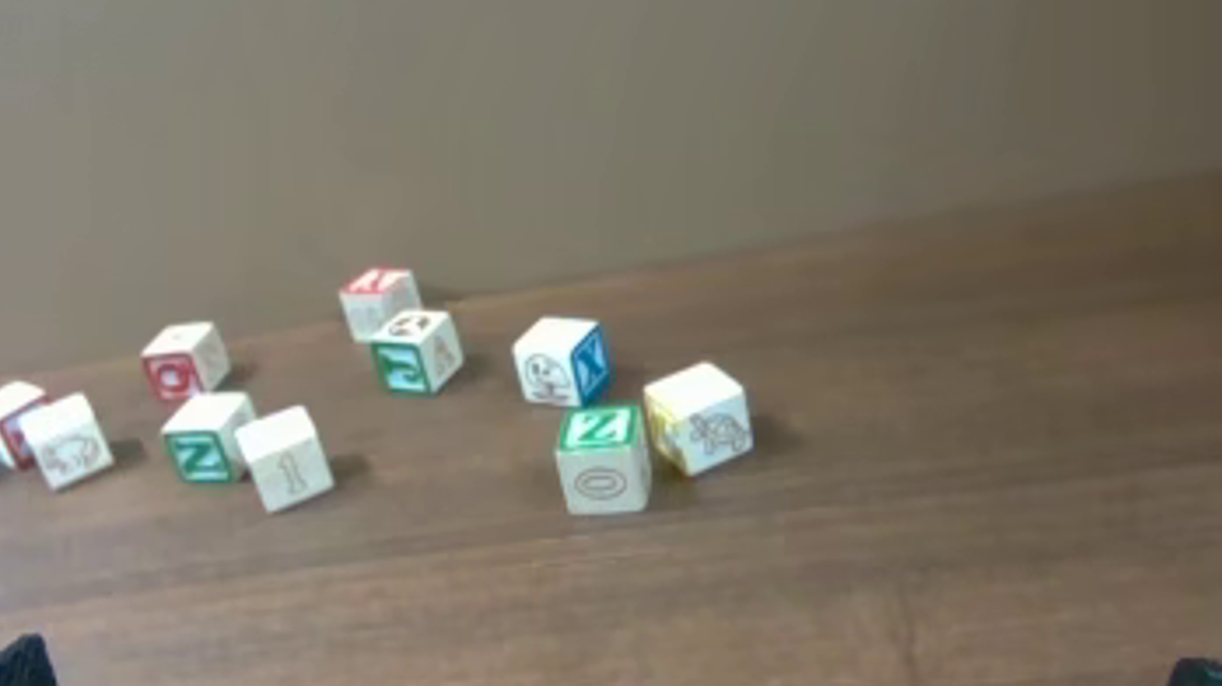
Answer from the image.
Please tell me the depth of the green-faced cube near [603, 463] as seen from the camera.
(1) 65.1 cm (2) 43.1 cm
2

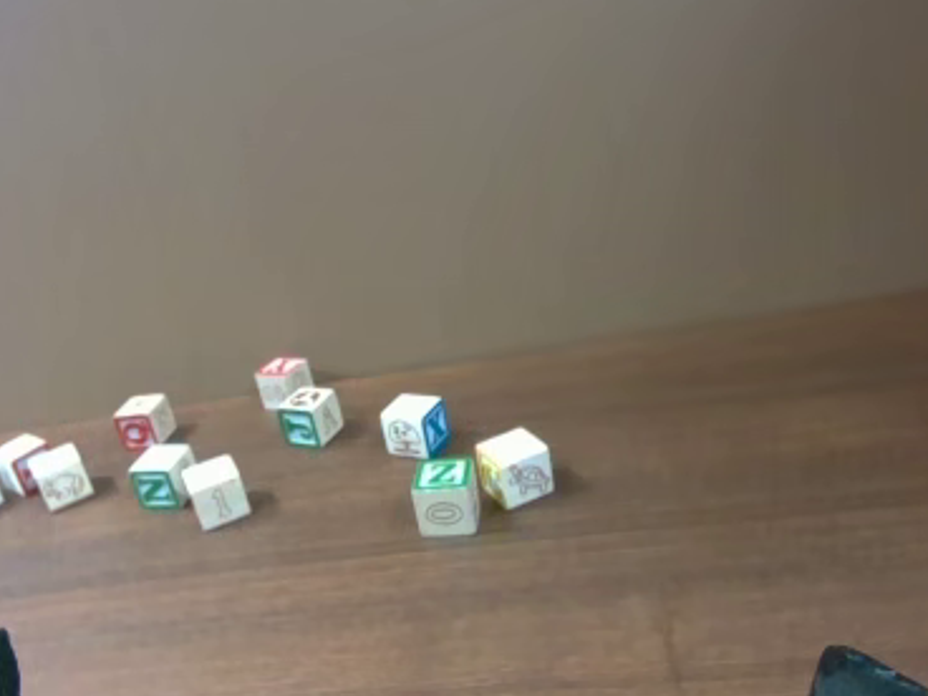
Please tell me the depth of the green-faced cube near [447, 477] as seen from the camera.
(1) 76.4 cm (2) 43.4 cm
2

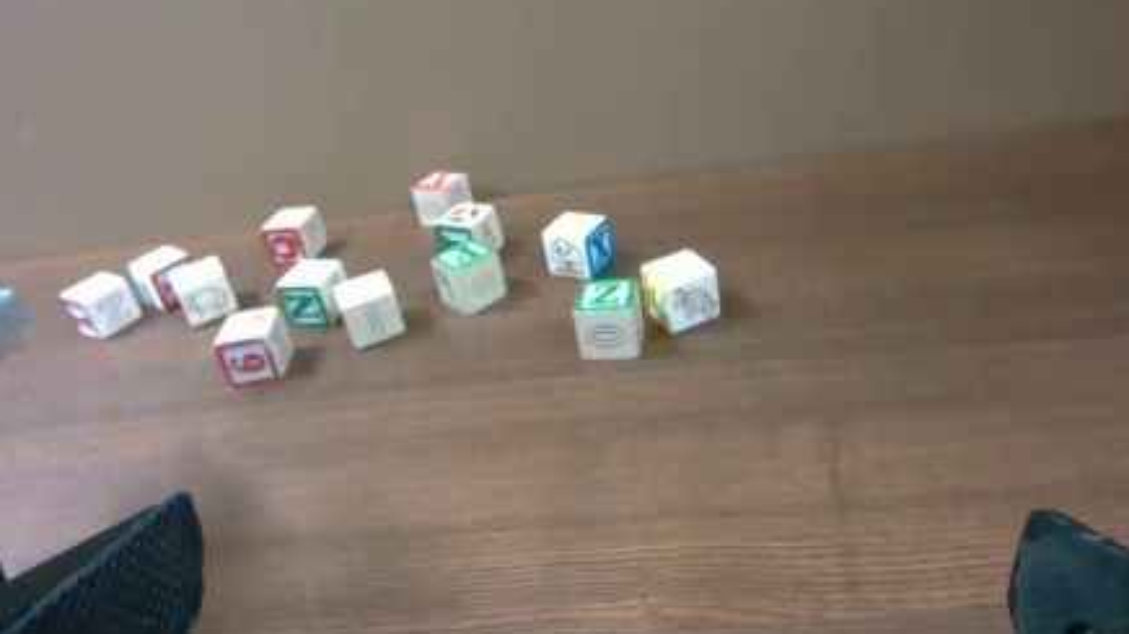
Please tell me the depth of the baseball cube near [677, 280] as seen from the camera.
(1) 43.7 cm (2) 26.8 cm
1

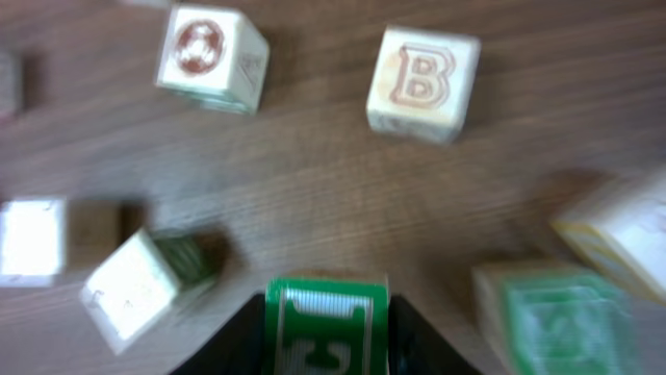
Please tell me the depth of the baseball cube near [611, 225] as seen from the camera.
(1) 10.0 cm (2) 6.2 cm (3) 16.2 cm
1

